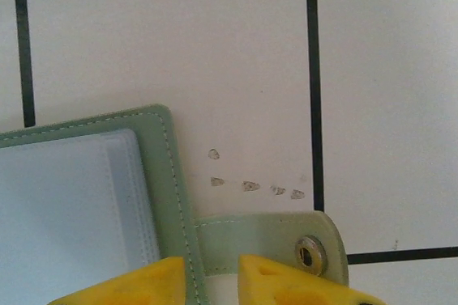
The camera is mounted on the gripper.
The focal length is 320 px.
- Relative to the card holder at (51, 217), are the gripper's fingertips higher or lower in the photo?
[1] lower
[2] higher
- [1]
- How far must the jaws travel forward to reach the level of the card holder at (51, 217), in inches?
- 0.6 in
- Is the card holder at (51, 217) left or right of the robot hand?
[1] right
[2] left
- [2]
